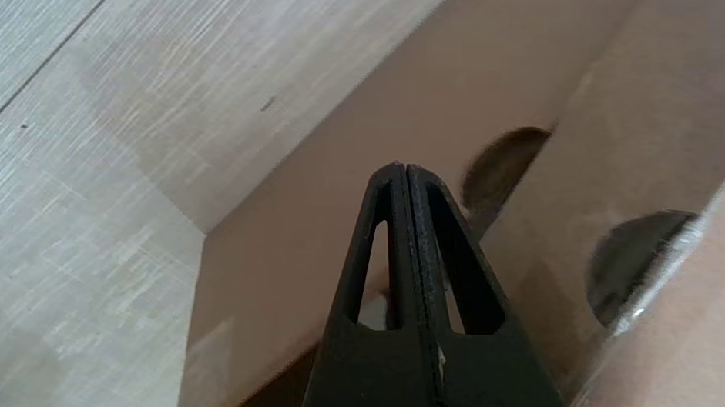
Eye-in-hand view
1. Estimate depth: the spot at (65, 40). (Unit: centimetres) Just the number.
21.5
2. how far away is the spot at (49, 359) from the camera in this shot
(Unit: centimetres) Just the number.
31.2
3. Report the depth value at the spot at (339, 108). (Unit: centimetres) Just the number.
25.2
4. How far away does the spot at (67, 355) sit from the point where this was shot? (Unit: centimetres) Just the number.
31.3
